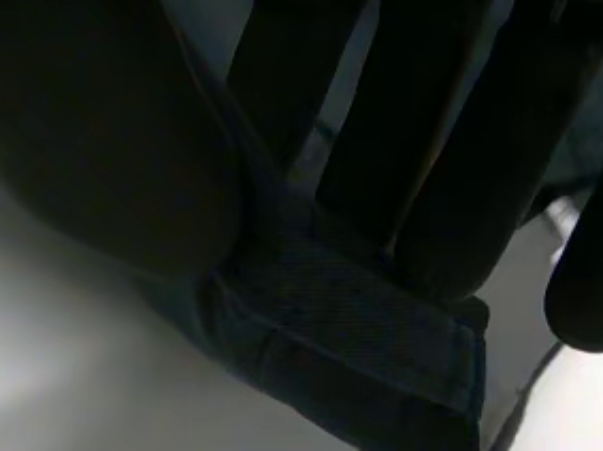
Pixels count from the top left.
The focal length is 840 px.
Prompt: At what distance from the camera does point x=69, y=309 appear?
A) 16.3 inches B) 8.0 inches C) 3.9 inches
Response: B) 8.0 inches

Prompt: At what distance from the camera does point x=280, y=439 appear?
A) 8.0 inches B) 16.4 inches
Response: A) 8.0 inches

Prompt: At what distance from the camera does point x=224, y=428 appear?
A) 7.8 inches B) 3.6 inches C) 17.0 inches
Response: A) 7.8 inches

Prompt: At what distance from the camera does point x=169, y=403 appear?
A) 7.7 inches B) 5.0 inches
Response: A) 7.7 inches

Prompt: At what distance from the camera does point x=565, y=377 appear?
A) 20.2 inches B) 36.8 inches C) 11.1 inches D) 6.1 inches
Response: C) 11.1 inches

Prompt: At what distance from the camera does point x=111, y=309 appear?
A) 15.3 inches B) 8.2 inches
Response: B) 8.2 inches

